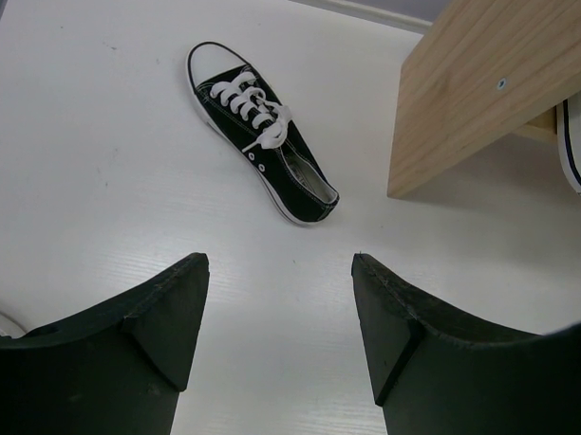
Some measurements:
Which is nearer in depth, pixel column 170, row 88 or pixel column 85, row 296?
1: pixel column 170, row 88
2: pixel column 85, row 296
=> 2
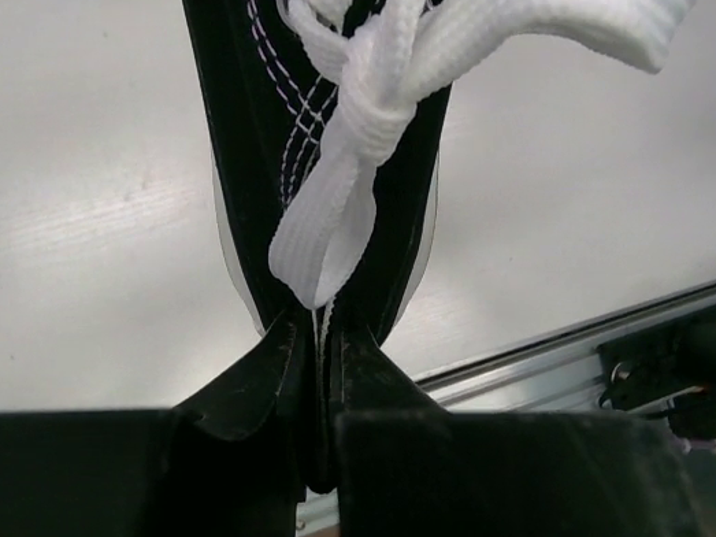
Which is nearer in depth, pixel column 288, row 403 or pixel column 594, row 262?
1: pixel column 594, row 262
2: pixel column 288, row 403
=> 2
